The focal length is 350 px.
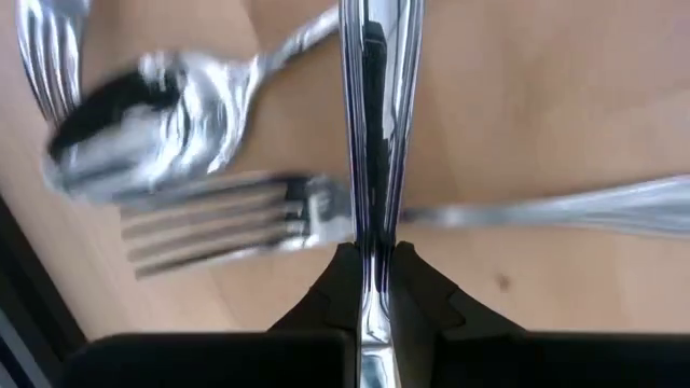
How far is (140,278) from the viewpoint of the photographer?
134 millimetres

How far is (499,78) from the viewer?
10.9cm

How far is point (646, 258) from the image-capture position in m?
0.123

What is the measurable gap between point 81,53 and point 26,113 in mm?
35

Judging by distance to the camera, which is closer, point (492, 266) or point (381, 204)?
point (381, 204)

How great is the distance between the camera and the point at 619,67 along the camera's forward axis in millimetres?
107

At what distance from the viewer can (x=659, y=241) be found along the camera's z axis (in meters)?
0.121

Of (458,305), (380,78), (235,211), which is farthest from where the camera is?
(235,211)

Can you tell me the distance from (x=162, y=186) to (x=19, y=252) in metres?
0.071

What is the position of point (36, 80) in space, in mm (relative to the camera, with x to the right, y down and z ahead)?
(-92, -34, 102)

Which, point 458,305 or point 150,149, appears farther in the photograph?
point 150,149

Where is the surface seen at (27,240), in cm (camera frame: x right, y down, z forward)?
(-12.2, 1.7, 13.2)

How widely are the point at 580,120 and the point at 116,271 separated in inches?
6.85

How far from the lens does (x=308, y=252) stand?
12.8 cm

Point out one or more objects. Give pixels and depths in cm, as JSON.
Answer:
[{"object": "silver utensil", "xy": [380, 120], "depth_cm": 9.9}, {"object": "fork", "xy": [217, 220], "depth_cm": 12.4}, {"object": "spoon", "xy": [163, 120], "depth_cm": 10.0}]

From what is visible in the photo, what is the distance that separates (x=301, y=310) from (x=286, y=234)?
63 millimetres

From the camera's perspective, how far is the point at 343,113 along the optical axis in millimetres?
114

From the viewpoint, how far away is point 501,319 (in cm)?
6.1
